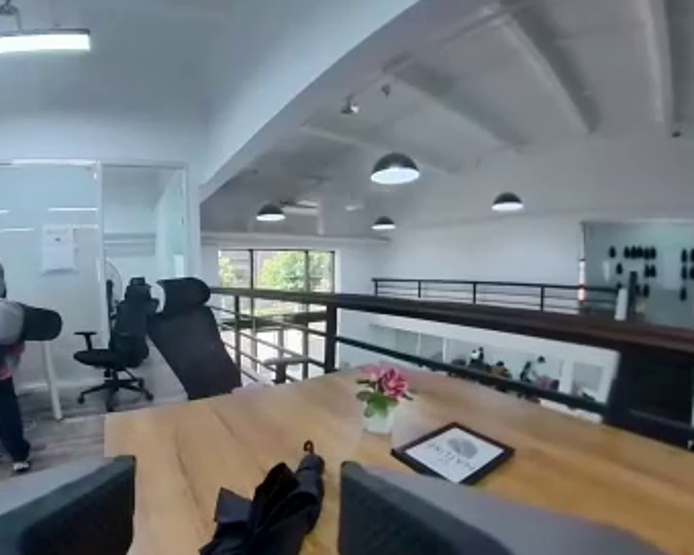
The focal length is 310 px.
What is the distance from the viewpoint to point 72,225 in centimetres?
220.2

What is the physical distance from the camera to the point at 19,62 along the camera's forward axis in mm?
1636

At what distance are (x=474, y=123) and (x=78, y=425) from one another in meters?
6.280

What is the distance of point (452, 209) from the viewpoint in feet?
21.549

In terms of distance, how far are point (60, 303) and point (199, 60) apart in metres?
3.066

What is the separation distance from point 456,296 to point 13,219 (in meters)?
7.429

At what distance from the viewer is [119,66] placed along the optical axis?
2377 mm

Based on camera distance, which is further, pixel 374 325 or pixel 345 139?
pixel 374 325

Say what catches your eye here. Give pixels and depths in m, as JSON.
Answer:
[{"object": "umbrella", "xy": [262, 541], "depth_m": 0.229}]

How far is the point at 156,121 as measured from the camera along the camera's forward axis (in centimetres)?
270.8

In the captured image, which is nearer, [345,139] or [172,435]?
[172,435]

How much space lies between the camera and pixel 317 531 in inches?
13.34

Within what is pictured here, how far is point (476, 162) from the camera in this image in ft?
20.003

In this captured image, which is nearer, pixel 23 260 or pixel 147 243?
pixel 23 260

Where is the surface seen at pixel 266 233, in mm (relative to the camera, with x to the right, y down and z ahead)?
(-1552, -897, 6011)

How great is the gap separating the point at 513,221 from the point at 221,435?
6.595m

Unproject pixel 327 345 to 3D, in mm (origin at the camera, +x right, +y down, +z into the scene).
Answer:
(-94, 365, 1657)

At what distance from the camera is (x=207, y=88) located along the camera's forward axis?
297.9cm
